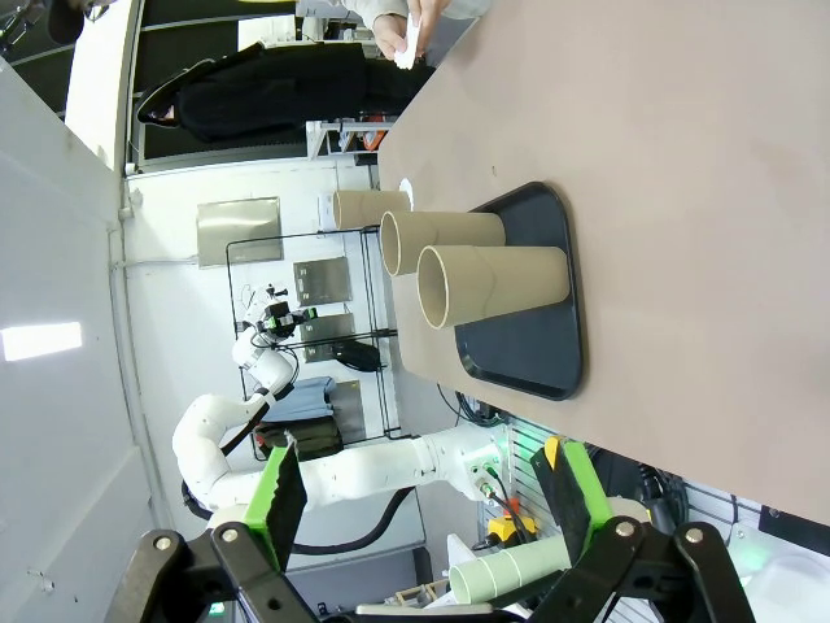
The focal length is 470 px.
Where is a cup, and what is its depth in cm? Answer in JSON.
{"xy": [468, 284], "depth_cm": 45.1}
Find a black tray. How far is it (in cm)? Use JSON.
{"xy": [525, 351], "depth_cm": 62.5}
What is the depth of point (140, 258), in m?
3.805
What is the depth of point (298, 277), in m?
4.247
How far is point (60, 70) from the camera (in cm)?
311.5
